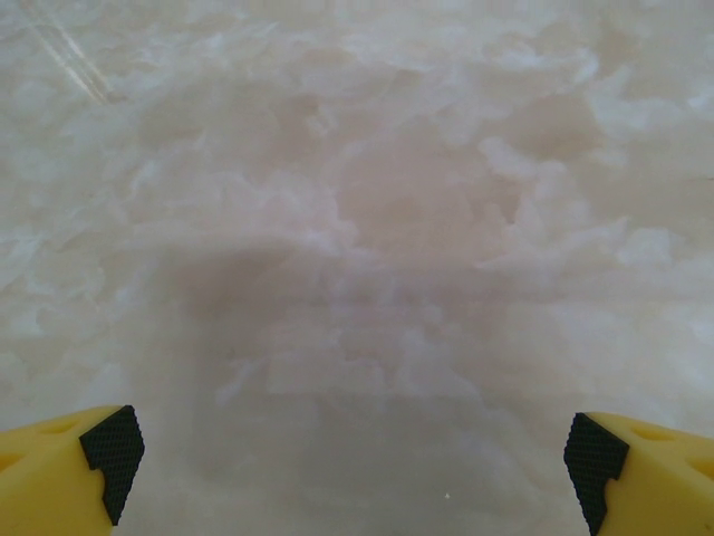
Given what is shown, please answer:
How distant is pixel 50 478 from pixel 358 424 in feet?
0.304

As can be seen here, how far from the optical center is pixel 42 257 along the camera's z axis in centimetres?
18.7

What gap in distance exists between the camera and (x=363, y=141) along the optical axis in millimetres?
191

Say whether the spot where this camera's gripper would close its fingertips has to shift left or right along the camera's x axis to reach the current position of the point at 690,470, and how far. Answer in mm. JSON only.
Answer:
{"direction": "right", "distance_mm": 51}

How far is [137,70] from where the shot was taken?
229 mm

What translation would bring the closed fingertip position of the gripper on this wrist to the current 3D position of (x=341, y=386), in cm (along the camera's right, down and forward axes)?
(-0.3, 0.5, 5.6)

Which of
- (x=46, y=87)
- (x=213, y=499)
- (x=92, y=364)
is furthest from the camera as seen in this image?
(x=46, y=87)

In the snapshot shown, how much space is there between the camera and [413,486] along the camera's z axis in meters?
0.135

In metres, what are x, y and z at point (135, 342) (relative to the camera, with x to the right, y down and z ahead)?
(-0.081, 0.027, 0.166)

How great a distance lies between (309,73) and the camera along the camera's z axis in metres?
0.212

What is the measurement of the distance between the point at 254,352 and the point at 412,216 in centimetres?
7.9

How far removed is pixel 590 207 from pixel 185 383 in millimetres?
164

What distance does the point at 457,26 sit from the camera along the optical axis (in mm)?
213

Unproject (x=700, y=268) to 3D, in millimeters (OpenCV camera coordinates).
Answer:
(122, -1, 151)

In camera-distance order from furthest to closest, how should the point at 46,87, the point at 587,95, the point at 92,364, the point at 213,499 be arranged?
the point at 46,87
the point at 587,95
the point at 92,364
the point at 213,499

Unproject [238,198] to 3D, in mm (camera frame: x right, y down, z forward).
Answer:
(-47, -31, 187)

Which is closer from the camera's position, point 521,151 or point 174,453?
point 174,453

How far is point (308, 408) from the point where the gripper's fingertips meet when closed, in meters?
0.058

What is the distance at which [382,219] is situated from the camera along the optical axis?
0.572 ft

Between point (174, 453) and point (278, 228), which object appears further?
point (278, 228)

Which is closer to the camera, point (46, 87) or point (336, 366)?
point (336, 366)

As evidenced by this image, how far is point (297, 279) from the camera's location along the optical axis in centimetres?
16.8

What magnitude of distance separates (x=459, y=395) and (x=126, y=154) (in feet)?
0.594

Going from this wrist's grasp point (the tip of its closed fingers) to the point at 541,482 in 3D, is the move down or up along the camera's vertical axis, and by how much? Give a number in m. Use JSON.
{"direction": "down", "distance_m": 0.029}

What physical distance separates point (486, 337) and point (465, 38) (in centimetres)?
14.7

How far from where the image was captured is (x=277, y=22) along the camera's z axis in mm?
231

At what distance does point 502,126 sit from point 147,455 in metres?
0.186
